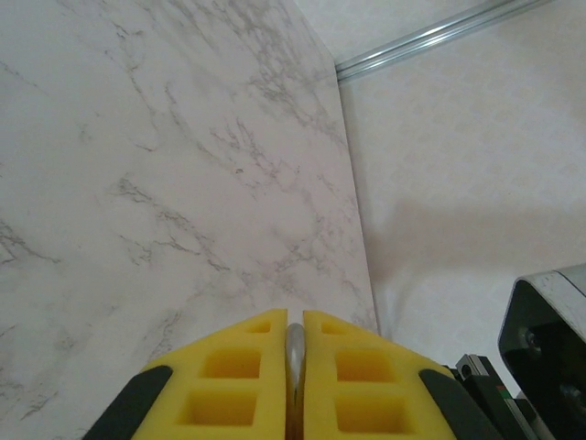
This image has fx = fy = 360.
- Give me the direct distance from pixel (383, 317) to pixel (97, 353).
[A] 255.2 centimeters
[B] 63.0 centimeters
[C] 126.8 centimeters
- B
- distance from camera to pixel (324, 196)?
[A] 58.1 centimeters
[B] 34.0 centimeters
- A
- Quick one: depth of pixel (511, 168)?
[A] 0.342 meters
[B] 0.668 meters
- B
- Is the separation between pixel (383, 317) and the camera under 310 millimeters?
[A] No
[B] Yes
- A
